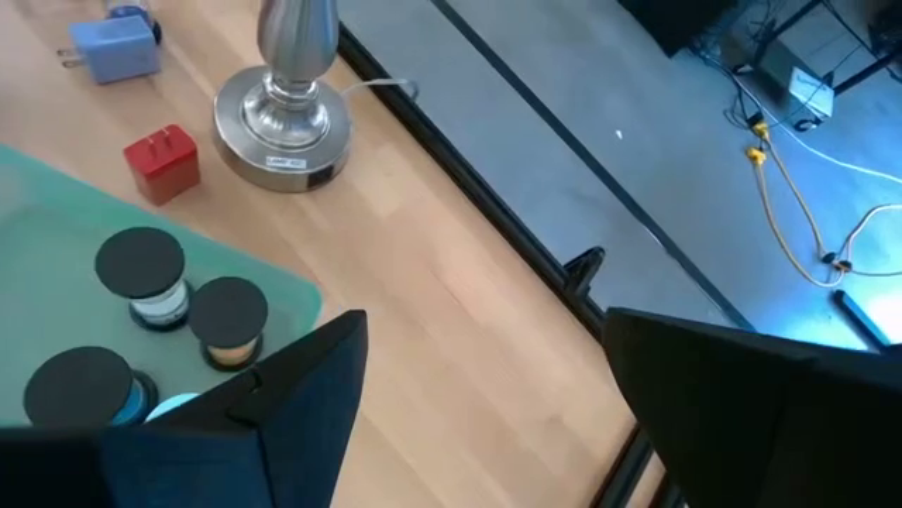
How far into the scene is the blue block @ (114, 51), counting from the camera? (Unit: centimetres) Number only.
39.0
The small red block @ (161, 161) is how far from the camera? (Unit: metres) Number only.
0.354
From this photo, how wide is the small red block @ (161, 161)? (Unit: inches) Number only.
2.1
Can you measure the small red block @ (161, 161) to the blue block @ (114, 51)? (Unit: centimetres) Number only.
12.5
